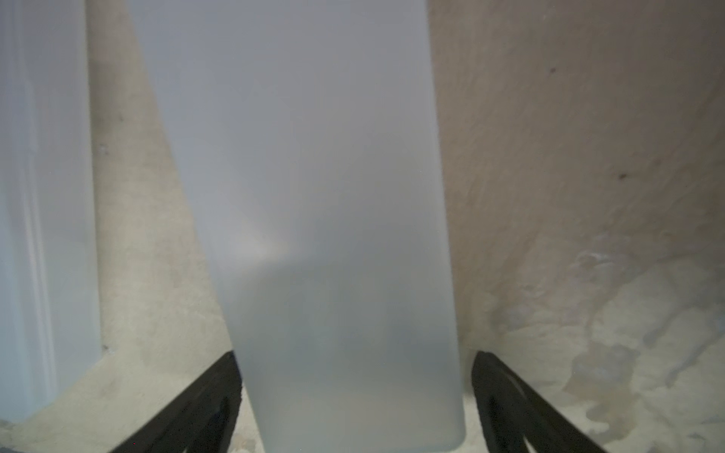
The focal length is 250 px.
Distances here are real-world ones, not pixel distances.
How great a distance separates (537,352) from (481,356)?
0.025 meters

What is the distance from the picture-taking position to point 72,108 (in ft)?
0.291

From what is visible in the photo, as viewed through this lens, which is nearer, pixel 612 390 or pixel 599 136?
pixel 599 136

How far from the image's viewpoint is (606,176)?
89 millimetres

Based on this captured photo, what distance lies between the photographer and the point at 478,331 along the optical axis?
0.339ft

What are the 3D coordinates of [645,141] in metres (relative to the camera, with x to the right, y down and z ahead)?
(0.097, -0.026, 0.086)

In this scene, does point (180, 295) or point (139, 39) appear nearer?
point (139, 39)

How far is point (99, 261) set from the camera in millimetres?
103

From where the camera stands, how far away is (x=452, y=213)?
0.093 m

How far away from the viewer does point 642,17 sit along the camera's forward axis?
0.257 feet

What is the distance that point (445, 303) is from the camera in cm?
10.0

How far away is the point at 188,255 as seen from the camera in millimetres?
101

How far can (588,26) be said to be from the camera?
0.079 metres

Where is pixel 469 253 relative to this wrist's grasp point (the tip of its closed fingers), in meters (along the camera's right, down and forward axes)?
(0.042, -0.041, 0.001)

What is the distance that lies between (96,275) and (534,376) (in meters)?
0.186

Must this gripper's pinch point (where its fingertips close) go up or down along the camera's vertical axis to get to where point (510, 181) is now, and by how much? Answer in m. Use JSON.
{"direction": "up", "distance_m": 0.065}

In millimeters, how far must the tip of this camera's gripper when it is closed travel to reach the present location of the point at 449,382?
41

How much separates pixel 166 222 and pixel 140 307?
1.53 inches

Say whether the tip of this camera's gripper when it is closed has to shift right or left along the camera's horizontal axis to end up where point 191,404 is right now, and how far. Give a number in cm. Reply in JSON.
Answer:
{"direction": "left", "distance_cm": 4.6}

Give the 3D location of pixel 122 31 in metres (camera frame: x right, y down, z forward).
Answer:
(-0.078, -0.060, 0.084)

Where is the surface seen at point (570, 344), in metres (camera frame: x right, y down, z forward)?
(0.086, 0.045, 0.103)

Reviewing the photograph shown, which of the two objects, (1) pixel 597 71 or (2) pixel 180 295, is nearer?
(1) pixel 597 71

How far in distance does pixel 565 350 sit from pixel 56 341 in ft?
0.648

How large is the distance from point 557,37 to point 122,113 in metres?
0.148
